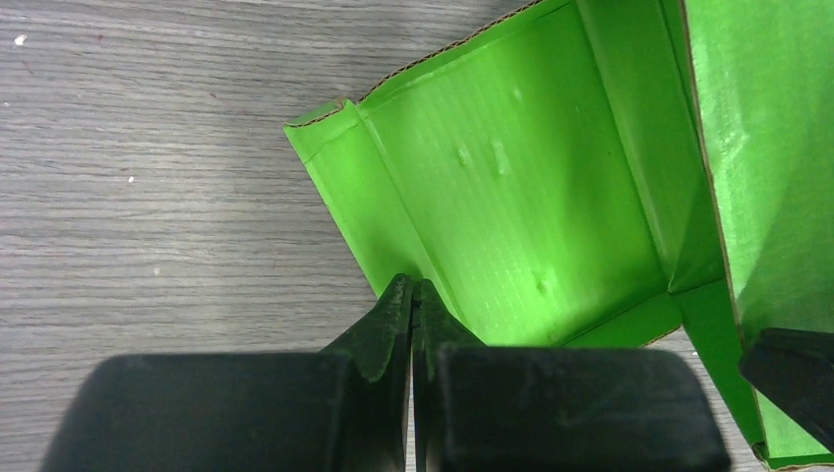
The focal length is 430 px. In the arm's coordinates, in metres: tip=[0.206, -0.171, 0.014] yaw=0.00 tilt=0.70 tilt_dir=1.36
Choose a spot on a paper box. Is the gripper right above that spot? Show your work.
Paper box: pixel (525, 171)
Going straight down, the gripper lands at: (409, 288)
Offset right in the image ≈ 0.039 m
Offset up in the image ≈ 0.041 m
Image right, in the arm's axes = (cos(yaw), sin(yaw)) = (cos(0.00), sin(0.00)) = (1.000, 0.000)
Image up, in the arm's axes = (-sin(yaw), cos(yaw)) = (0.000, 1.000)
Move = offset right × image right + offset up × image up = 0.039 × (1.000, 0.000) + 0.041 × (0.000, 1.000) = (0.039, 0.041) m
New position = tip + move = (0.206, -0.171) + (0.039, 0.041) = (0.245, -0.130) m
Length of the move = √(0.039² + 0.041²) = 0.057 m
Lined up (within 0.02 m)? 0.057 ≥ 0.02, so no
